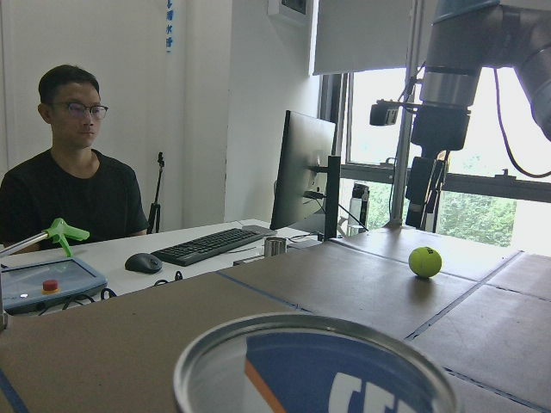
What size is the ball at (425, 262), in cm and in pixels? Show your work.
Real size ≈ 6.5 cm
Endpoints: (413, 250), (436, 273)
Size in pixels = √((436 - 413)² + (273 - 250)²) = 33 px
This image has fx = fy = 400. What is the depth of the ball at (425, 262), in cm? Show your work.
Depth = focal length · real size / size in pixels = 400 · 6.5 / 33 = 78.8 cm
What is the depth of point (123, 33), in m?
2.490
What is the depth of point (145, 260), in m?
1.095
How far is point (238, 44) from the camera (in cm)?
233.3
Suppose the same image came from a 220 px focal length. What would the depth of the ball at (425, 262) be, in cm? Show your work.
Depth = focal length · real size / size in pixels = 220 · 6.5 / 33 = 43.3 cm
